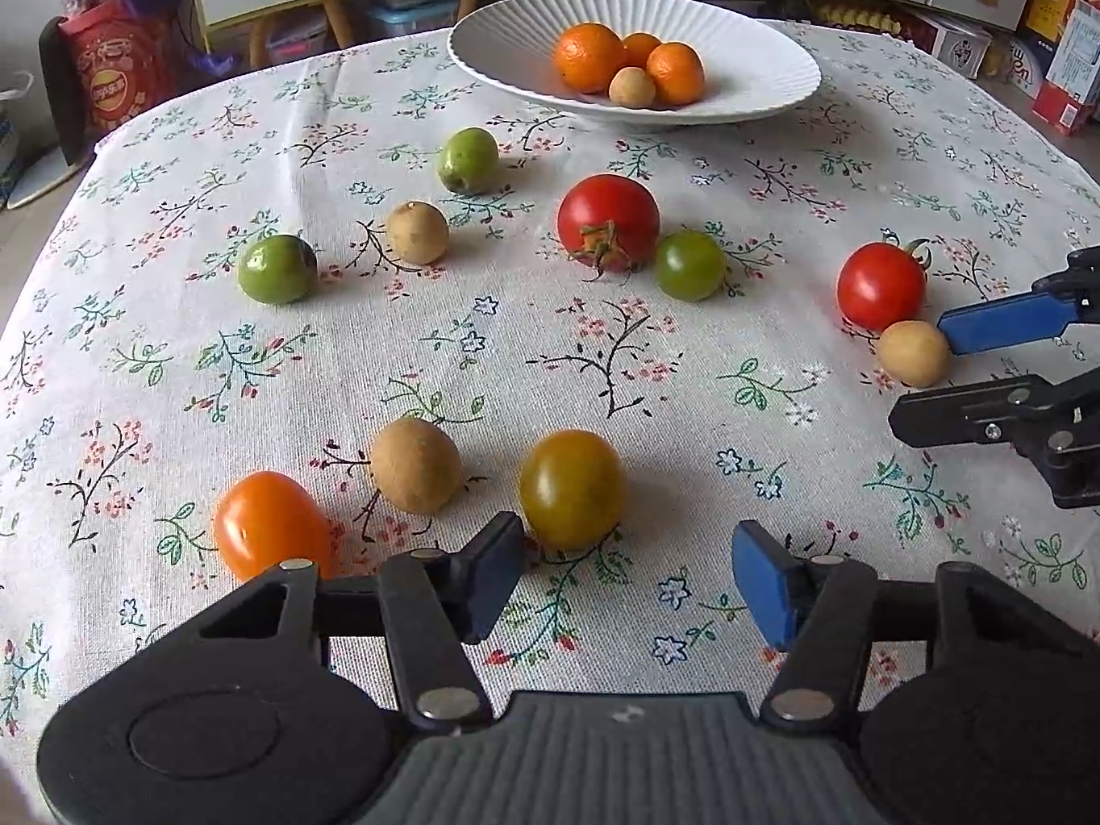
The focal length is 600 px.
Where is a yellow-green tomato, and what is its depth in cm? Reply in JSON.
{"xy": [572, 488], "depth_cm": 15.1}
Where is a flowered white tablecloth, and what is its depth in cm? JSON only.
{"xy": [645, 355], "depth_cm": 20.9}
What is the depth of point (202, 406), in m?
0.18
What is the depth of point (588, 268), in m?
0.23
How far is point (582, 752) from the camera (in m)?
0.05
